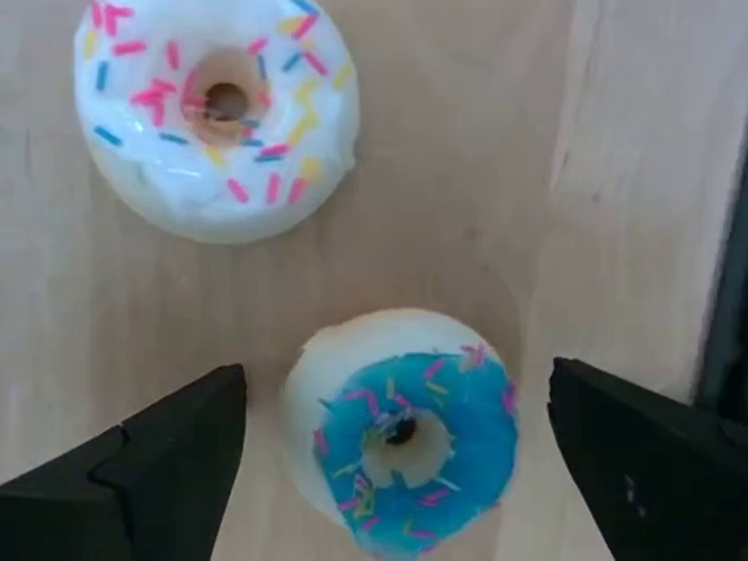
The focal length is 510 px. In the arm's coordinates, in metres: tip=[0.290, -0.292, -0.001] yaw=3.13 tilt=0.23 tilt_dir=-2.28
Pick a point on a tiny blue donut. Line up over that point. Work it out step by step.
Tiny blue donut: at (401, 432)
Going straight down, the gripper lands at: (393, 373)
Error right in the picture ≈ 0.000 m
Error up in the picture ≈ -0.009 m
Picture right, in the arm's axes = (cos(yaw), sin(yaw)) = (cos(3.13), sin(3.13)) = (-1.000, 0.012)
Picture up, in the arm's axes = (-sin(yaw), cos(yaw)) = (-0.012, -1.000)
Move = error right * picture right + error up * picture up = 0.000 * (-1.000, 0.012) + (-0.009) * (-0.012, -1.000) = (0.000, 0.009) m
Goal = tip + move = (0.290, -0.292) + (0.000, 0.009) = (0.290, -0.283) m
Length of the move = sqrt(0.000^2 + 0.009^2) = 0.009 m
Lined up already (within 0.02 m)? 0.009 < 0.02, so yes
